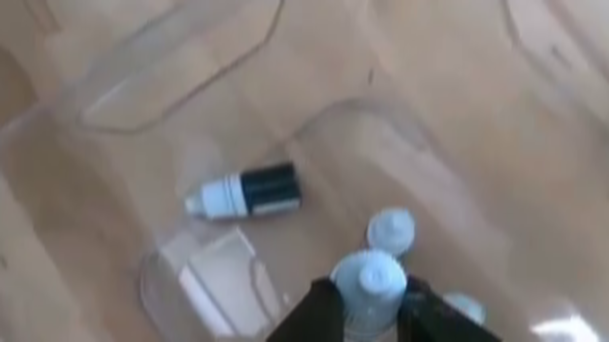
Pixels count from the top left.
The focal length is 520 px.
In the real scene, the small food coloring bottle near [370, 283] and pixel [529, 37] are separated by 0.214 m, point to point.
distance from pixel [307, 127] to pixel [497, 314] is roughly 0.122 m
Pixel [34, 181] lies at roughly 0.241 m from the camera.
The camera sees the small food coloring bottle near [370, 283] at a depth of 0.097 m.
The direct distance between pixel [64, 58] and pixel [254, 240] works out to 0.130 m.
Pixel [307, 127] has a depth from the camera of 0.249 m.
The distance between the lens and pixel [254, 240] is 0.232 m.
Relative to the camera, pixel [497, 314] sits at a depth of 0.222 m.
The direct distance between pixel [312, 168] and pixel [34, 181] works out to 0.128 m.
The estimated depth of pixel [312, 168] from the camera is 0.242 m.
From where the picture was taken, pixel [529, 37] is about 0.263 m away.
